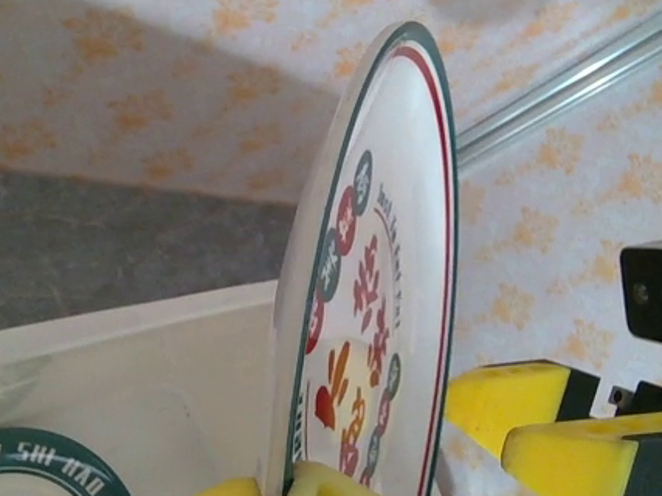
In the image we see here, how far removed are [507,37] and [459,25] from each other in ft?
0.25

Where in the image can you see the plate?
[365, 292]

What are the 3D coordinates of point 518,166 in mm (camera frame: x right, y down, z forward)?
(222, -96, 754)

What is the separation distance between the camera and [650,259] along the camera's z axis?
0.27m

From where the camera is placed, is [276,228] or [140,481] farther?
[276,228]

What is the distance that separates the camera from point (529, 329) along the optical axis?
744 millimetres

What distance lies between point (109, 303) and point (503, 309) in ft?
1.57

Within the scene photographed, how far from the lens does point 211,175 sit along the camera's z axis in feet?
2.06

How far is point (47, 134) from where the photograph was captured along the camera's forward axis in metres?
0.46

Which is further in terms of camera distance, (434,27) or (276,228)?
(276,228)

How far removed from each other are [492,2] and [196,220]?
336 millimetres

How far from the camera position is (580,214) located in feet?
2.34

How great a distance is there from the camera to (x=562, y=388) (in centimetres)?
29.0

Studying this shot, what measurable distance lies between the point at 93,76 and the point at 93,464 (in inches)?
10.52

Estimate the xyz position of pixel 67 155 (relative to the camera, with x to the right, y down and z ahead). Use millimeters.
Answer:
(-219, -77, 492)

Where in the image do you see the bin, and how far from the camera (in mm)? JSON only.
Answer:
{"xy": [17, 354], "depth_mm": 233}

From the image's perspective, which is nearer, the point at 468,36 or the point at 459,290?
the point at 468,36

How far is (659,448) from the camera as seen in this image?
197mm

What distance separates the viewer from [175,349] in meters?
0.36
